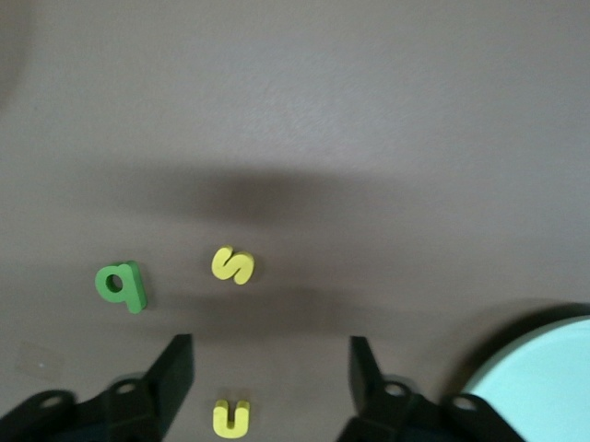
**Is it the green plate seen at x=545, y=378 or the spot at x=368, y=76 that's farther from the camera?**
The green plate seen at x=545, y=378 is further away.

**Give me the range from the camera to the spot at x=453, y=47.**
Close to 202mm.

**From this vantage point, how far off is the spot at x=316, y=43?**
200mm.

